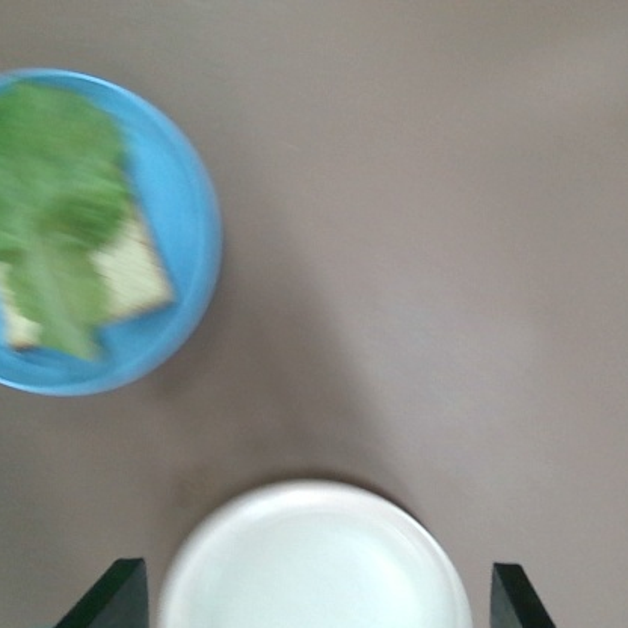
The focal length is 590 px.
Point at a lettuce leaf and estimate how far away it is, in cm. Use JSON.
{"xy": [38, 197], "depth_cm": 34.7}
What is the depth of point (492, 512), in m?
0.40
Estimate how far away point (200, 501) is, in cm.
39.4
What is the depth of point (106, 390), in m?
0.39
